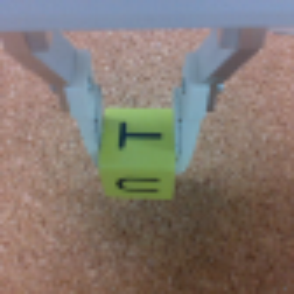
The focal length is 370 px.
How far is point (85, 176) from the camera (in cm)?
24.1
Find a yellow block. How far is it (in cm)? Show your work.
Position in the image: (138, 155)
Edge pixels: (99, 154), (173, 154)
Size in pixels = 173 - 99 = 74 px
True size ≈ 3.7 cm
Depth = focal length × true size / size in pixels = 370 × 3.7 / 74 = 18.5 cm
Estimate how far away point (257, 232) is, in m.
0.214
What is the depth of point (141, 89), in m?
0.280
